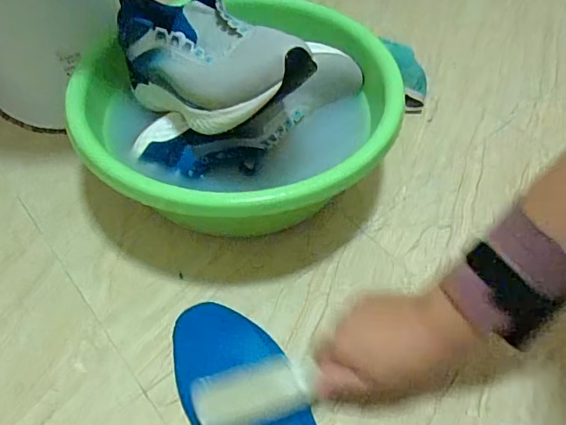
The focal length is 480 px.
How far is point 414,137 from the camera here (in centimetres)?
68.4

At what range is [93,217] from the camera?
0.561m

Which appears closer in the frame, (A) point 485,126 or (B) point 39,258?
(B) point 39,258

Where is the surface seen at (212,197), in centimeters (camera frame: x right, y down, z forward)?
(-6.4, -1.4, 43.3)

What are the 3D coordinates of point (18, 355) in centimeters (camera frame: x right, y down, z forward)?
(-26.0, 14.1, 46.2)

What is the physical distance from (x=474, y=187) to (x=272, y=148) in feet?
0.901

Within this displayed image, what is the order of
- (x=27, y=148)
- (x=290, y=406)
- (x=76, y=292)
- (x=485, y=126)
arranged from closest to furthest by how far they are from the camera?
(x=290, y=406), (x=76, y=292), (x=27, y=148), (x=485, y=126)

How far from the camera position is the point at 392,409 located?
454 millimetres

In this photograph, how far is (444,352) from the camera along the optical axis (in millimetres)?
378

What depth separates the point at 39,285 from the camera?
1.679 ft

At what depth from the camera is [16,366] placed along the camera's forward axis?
1.496ft

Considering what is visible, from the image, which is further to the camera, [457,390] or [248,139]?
[248,139]

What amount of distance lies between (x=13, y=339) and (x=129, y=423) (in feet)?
0.493

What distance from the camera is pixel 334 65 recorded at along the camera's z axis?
57.0 cm

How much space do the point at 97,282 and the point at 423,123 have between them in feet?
1.592

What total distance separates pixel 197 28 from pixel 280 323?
0.332m

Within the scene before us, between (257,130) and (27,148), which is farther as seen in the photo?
(27,148)

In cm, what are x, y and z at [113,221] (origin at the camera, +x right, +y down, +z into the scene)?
(-20.2, 1.1, 56.3)

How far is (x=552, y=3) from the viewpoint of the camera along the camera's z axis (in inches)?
39.30

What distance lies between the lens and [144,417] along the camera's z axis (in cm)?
43.9

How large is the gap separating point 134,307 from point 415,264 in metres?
0.313

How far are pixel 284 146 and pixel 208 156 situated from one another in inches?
3.40

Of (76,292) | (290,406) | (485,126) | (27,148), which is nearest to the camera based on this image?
(290,406)
